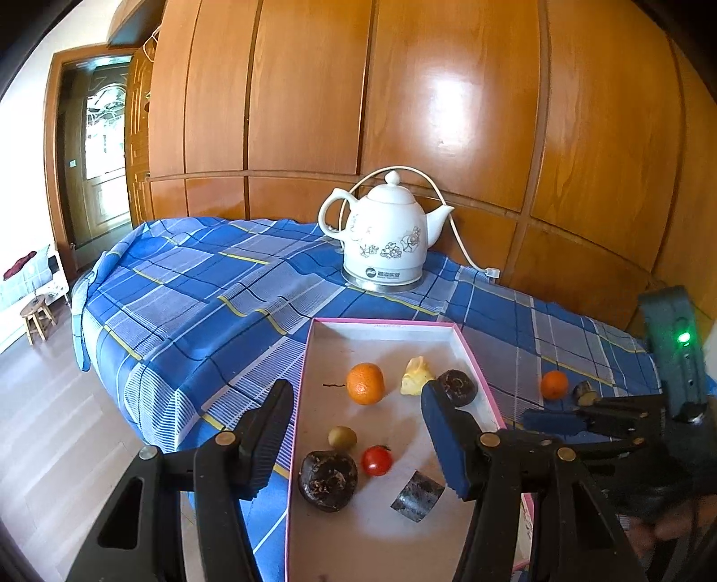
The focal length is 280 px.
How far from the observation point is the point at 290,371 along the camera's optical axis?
303mm

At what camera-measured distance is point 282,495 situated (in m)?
0.183

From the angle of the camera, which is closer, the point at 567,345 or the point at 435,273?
the point at 567,345

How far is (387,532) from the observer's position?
16.1 centimetres

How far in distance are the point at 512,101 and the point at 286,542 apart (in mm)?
716

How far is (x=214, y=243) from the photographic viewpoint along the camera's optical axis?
0.627 m

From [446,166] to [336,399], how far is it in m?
0.507

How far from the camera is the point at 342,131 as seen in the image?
21.85 inches

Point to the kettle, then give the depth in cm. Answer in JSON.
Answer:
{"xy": [386, 241], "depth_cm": 42.5}

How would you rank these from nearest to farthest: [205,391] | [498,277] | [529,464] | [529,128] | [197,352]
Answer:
1. [529,464]
2. [205,391]
3. [197,352]
4. [529,128]
5. [498,277]

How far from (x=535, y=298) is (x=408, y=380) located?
428mm

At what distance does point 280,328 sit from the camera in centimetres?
36.4

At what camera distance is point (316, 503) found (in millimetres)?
161

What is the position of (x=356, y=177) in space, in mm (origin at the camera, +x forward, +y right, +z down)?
(606, 2, -326)

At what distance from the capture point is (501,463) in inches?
2.42

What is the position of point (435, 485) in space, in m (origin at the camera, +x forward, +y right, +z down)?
(0.165, 0.057, 0.126)

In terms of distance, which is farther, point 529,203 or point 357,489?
point 529,203

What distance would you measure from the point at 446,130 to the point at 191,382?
61.9 centimetres
